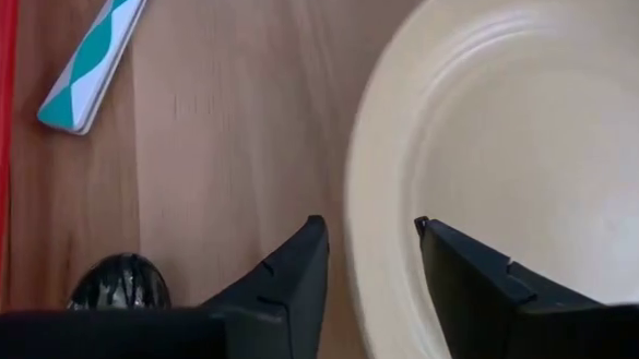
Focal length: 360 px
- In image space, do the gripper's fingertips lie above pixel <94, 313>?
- yes
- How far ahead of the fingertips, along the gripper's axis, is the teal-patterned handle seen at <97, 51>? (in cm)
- around 5.0 cm
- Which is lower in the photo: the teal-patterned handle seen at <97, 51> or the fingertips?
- the fingertips
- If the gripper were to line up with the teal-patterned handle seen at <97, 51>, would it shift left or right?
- left
